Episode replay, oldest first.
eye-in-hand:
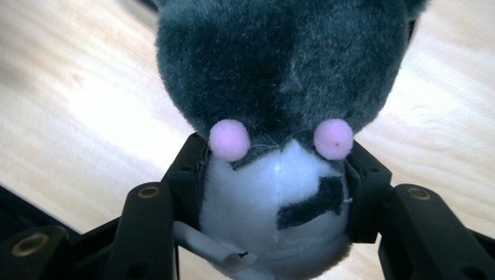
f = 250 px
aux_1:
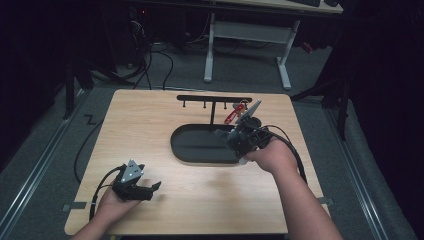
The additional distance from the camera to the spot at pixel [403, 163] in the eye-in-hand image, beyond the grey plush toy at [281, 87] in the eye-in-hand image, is 17.2 centimeters.
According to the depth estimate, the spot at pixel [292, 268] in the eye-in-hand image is 7.5 centimeters from the camera.
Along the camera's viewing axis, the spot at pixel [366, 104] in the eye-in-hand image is 7.5 centimeters out.
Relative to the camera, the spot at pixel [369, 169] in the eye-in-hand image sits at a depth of 7.7 centimeters.
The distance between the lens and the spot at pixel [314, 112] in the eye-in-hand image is 7.3 centimeters.
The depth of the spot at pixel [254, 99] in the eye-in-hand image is 7.1 centimeters.
